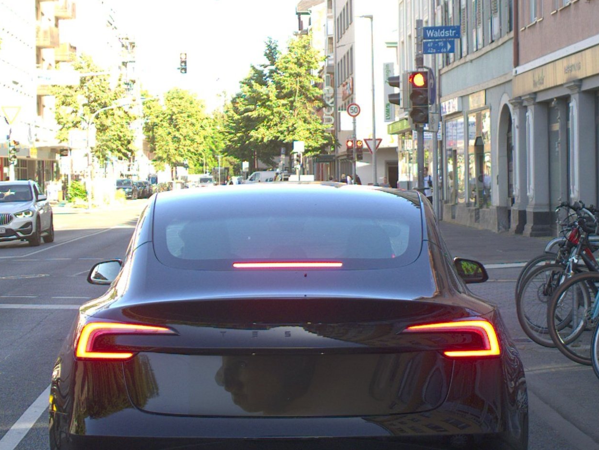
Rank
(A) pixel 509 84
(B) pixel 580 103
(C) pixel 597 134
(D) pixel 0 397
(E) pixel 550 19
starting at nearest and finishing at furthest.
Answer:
(D) pixel 0 397 < (C) pixel 597 134 < (B) pixel 580 103 < (E) pixel 550 19 < (A) pixel 509 84

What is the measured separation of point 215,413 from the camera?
18.9ft

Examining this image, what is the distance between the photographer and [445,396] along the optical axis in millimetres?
5713

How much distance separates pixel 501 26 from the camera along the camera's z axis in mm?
44938

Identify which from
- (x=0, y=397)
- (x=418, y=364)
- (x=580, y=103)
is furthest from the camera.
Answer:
(x=580, y=103)

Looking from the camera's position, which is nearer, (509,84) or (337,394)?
(337,394)

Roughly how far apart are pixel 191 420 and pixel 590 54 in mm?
27795

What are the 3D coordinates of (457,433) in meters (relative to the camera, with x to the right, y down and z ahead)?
(0.55, 0.72, 5.76)

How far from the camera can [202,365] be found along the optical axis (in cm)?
580

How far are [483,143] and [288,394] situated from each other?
4344 cm

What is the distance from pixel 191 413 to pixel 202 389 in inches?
5.0

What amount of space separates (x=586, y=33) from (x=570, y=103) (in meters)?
2.32

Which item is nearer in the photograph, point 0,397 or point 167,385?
point 167,385

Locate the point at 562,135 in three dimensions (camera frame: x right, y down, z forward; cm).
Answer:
(593, -200, 3723)

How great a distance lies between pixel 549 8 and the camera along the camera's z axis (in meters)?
38.0

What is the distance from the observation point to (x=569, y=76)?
34555mm

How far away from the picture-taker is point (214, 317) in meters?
5.83

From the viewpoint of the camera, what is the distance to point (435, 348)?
228 inches

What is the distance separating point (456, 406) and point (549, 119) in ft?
105

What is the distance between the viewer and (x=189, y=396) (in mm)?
5759

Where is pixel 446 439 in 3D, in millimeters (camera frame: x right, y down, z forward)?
(513, 742, 5784)

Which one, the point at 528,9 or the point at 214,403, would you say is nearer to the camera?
the point at 214,403

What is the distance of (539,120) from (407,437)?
1332 inches
